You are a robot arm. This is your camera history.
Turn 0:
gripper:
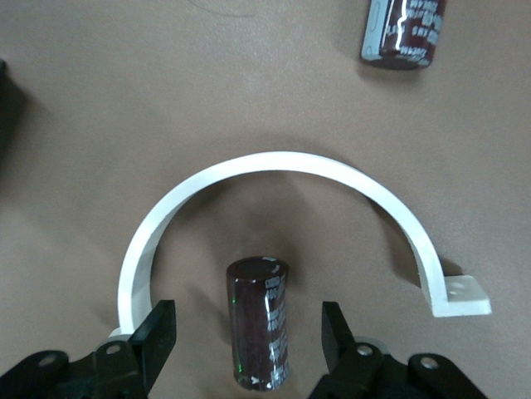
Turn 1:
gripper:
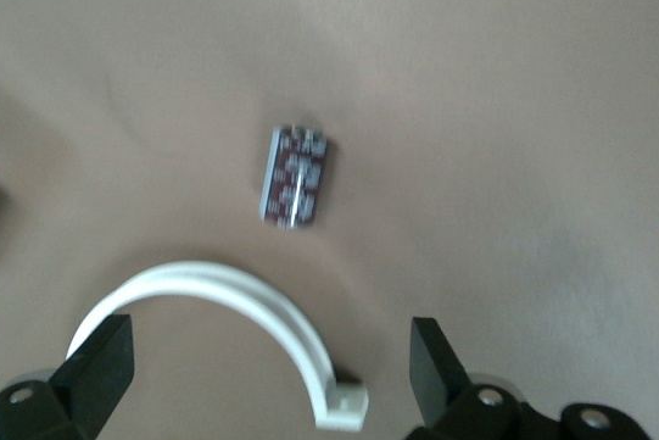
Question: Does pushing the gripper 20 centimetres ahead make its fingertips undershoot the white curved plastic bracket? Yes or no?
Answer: no

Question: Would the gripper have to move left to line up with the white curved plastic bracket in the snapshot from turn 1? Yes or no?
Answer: yes

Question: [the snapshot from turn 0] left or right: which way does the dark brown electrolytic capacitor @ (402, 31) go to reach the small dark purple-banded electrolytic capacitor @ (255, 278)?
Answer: left

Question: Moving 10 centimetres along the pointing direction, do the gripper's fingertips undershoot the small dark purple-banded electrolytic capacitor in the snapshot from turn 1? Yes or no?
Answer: no

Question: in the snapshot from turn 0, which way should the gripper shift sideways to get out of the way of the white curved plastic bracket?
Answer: left

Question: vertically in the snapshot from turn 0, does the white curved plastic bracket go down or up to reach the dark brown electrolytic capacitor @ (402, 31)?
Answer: up

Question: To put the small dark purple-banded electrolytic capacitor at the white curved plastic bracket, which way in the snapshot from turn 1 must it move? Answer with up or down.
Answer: down

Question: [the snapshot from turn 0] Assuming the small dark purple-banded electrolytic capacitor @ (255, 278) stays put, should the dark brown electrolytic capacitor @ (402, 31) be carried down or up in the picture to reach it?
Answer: down

